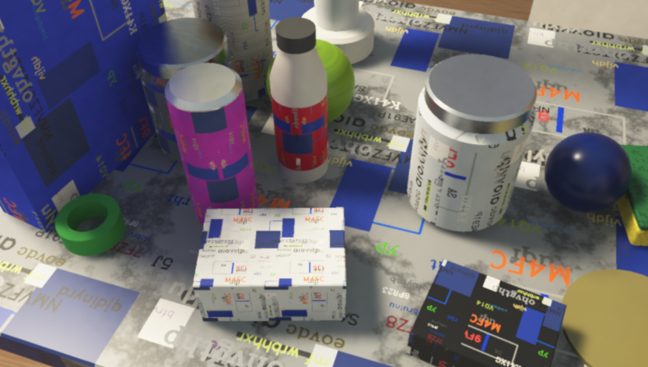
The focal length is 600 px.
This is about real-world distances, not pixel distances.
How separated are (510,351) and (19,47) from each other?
386mm

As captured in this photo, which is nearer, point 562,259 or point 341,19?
point 562,259

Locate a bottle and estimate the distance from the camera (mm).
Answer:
(299, 102), 464 mm

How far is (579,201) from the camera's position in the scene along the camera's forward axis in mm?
470

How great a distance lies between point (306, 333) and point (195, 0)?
30.7cm

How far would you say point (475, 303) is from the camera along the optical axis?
1.341ft

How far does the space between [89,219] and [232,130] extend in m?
0.171

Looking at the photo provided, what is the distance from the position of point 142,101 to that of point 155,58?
3.25 inches

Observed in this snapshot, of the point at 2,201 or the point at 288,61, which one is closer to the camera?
the point at 288,61

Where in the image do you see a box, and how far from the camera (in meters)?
[271, 265], 0.412 meters

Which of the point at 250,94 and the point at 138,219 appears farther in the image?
the point at 250,94

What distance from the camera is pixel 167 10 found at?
2.411 ft

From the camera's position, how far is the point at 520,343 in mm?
388

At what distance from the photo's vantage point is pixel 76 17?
0.447m

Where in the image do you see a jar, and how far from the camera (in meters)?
[470, 140], 0.414 meters

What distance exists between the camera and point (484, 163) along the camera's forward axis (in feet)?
1.397

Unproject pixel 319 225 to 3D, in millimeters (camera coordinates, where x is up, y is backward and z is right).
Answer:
(-31, -436, -3)

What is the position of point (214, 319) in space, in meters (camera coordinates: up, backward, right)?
(-0.097, -0.431, -0.079)

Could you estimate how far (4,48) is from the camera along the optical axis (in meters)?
0.401

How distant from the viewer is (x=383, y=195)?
51.8cm
